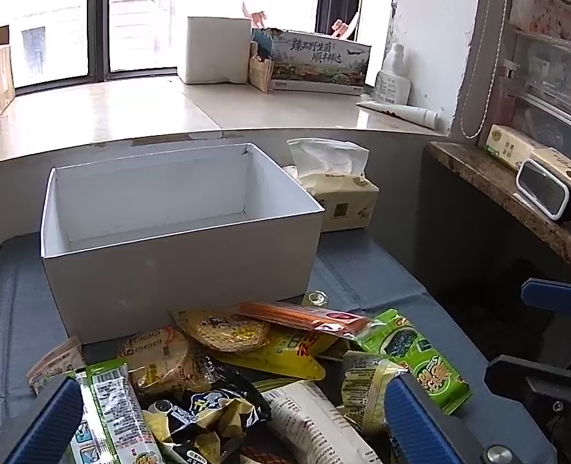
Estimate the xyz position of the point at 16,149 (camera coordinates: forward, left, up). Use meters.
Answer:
(0.430, 0.395, 0.137)

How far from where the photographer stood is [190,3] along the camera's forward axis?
2.913 ft

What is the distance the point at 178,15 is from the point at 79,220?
0.76m

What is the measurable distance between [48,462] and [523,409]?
0.47 metres

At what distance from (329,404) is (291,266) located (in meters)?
0.17

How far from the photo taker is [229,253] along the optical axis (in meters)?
0.36

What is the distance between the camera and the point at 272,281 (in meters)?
0.41

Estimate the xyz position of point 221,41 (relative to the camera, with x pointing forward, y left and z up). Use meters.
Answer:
(0.801, 0.141, 0.469)

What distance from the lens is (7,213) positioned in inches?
17.15

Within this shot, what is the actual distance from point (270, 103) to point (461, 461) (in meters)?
0.76

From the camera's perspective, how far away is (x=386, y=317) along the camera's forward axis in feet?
1.36

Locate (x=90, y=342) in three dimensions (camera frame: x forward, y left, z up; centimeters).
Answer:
(33.2, 20.4, -11.5)

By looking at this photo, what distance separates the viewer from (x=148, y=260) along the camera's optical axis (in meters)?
0.32

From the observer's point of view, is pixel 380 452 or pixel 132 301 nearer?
pixel 380 452

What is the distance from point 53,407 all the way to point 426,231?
0.97 meters

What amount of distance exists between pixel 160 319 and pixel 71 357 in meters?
0.10

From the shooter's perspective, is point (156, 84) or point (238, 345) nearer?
point (238, 345)

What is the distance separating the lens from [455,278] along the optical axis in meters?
1.19

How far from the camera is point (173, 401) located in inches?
11.29

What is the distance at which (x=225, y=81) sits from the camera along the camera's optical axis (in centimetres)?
86.5

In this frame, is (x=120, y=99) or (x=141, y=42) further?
(x=141, y=42)

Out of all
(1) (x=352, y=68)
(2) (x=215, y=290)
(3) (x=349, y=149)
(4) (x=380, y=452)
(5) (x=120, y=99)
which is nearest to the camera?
(4) (x=380, y=452)

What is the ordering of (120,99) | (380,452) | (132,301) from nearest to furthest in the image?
(380,452)
(132,301)
(120,99)
